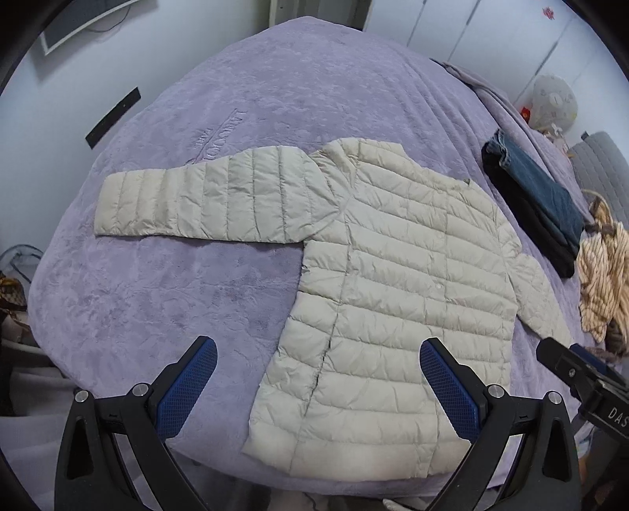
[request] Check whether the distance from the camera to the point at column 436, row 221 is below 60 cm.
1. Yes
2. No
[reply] 1
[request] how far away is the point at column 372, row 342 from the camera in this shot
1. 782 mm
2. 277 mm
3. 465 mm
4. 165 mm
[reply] 2
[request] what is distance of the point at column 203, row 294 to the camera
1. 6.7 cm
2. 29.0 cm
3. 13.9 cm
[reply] 2
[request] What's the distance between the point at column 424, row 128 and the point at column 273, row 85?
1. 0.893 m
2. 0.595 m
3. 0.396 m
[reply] 3
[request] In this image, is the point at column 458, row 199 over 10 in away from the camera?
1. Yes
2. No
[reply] 1
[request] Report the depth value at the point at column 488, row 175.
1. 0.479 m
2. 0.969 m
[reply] 1
